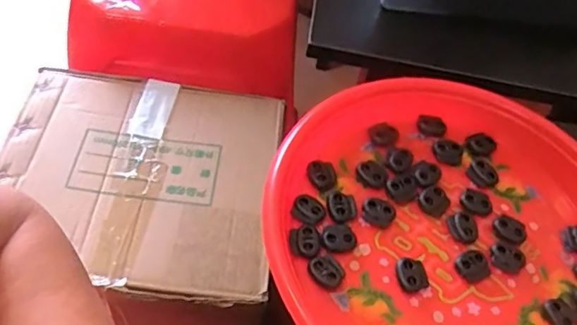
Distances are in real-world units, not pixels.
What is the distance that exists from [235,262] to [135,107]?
25.1 centimetres

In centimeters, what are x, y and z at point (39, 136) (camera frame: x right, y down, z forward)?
(-30.3, -3.1, 67.5)

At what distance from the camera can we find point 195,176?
0.67 meters

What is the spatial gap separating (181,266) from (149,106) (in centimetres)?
22.9

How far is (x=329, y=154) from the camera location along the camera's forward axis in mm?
382

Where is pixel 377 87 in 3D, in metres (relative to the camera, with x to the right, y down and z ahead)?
(0.063, -0.053, 0.394)

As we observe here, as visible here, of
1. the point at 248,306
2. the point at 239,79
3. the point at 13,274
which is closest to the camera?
the point at 13,274

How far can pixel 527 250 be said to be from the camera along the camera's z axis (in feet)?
1.18

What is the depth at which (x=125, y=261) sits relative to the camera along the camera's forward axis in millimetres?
593

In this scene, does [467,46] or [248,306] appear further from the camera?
[248,306]

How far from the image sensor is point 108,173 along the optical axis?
2.148 feet

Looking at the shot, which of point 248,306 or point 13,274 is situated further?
point 248,306

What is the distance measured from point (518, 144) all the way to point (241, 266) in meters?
0.33

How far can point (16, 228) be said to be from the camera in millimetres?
300

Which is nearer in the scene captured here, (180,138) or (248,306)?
(248,306)

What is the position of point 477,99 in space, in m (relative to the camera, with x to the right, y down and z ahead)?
(0.141, -0.047, 0.412)

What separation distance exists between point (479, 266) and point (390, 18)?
25.6 cm

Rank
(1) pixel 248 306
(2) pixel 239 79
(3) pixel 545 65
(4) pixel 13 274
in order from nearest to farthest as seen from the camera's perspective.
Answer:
(4) pixel 13 274 → (3) pixel 545 65 → (1) pixel 248 306 → (2) pixel 239 79

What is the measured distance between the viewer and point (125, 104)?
718 millimetres

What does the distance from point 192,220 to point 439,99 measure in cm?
33.3

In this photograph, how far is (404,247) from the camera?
1.149ft

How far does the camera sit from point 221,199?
2.151 ft

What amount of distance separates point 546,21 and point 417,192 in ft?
0.85
